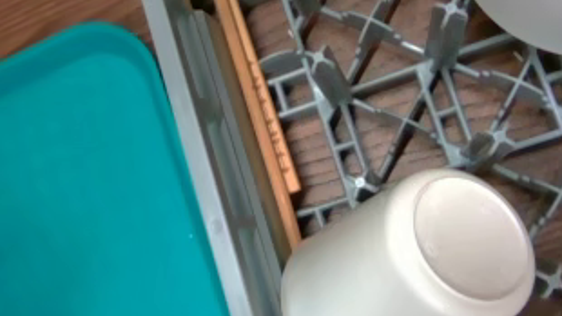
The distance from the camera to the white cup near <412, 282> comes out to 19 cm.
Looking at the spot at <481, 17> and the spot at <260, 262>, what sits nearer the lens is the spot at <260, 262>.
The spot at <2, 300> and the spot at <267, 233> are 20 cm apart.
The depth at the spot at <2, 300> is 35 cm.
